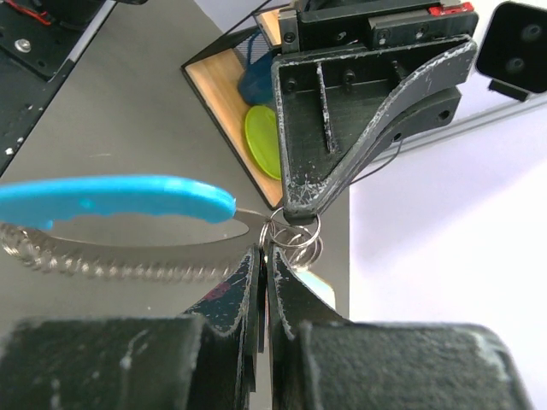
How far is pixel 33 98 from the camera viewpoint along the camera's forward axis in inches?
13.98

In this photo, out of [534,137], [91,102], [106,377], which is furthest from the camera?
[534,137]

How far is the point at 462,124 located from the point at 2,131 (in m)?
0.93

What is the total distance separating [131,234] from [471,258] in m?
0.68

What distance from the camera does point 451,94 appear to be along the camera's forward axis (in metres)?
0.18

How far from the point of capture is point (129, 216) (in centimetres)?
41.1

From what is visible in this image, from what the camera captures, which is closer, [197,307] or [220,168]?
[197,307]

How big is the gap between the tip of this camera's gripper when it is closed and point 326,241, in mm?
661

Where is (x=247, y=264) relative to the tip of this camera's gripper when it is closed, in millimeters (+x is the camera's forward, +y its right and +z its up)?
(-30, -6, 0)

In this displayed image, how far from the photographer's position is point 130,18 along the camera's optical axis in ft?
1.60

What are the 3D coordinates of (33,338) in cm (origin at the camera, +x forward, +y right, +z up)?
(3.2, -2.3, -1.3)

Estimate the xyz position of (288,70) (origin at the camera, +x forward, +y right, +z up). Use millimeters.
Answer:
(169, 8, 69)

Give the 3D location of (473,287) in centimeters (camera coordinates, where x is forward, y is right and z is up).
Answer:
(68.4, 41.2, -16.4)

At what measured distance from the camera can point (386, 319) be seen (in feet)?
2.50

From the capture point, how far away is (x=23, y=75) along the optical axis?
0.35 meters

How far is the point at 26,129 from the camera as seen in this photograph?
1.122 ft

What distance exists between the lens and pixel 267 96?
0.62m

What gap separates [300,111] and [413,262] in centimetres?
71.7

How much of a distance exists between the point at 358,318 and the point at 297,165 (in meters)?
0.74

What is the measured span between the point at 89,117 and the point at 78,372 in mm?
441

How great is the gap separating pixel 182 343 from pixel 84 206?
121 millimetres

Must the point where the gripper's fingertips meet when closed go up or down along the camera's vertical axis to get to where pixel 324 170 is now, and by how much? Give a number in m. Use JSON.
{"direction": "up", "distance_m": 0.037}

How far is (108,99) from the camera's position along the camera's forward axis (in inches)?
16.89

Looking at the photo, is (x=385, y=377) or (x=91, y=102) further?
(x=91, y=102)

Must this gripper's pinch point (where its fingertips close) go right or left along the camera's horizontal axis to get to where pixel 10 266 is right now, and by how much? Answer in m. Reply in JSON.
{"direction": "left", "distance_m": 0.239}

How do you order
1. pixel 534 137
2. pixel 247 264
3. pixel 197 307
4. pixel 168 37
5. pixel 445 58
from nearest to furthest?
1. pixel 197 307
2. pixel 247 264
3. pixel 445 58
4. pixel 168 37
5. pixel 534 137

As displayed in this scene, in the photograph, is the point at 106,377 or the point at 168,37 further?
the point at 168,37
